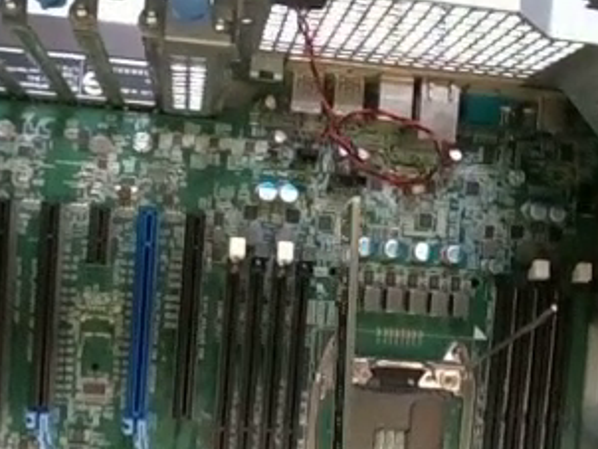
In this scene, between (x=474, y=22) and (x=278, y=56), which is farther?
(x=278, y=56)

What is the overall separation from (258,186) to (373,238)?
58mm

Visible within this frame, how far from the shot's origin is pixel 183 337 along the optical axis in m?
0.343

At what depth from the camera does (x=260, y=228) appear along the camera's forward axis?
354 millimetres

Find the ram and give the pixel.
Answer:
(349, 376)

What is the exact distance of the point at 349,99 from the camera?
1.144 ft

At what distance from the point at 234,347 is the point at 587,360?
171mm

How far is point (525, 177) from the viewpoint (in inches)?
14.78

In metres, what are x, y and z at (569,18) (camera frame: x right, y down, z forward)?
(0.077, -0.058, 0.234)

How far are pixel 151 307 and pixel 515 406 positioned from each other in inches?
7.00

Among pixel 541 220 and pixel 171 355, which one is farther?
pixel 541 220

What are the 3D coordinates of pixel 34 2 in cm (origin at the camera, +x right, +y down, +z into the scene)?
(-7.9, -6.5, 23.8)

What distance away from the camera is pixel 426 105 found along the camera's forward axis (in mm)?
339

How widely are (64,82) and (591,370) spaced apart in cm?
27.2

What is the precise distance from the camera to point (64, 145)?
1.136ft

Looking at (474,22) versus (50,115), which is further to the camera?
(50,115)

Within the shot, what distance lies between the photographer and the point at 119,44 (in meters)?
0.261

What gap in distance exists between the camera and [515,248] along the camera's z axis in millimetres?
371
